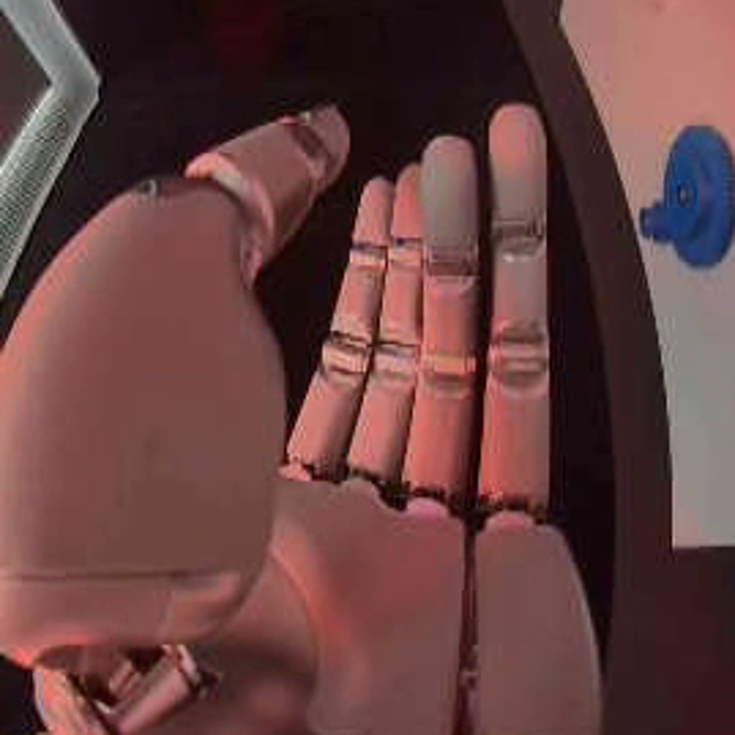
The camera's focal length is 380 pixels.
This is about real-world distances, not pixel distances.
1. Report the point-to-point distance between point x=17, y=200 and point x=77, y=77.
roughly 57.8 cm
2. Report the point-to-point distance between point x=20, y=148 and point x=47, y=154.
roughly 13.3 cm
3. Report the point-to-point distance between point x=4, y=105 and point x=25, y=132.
roughly 15.6 cm
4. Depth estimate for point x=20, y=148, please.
Around 96.4 cm.
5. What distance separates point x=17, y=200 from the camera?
Maybe 101.0 cm.
